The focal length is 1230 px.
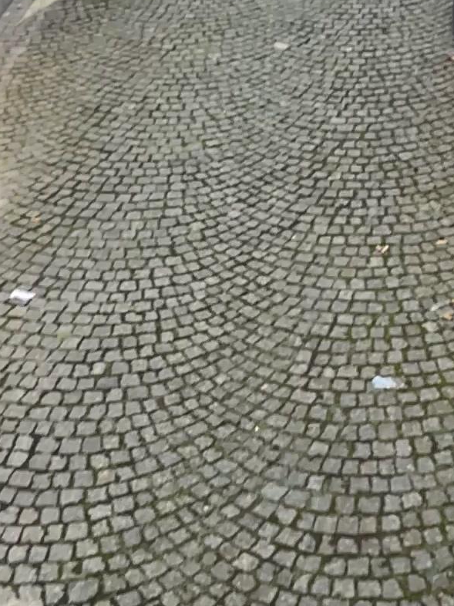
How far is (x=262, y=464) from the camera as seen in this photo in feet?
11.5

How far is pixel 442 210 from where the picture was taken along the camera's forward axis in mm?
4590

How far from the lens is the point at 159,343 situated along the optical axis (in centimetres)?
403

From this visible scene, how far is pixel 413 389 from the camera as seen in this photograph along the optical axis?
3731 mm

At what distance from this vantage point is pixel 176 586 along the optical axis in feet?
10.4

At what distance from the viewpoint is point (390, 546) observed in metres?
3.21

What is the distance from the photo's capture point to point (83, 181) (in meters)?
4.92
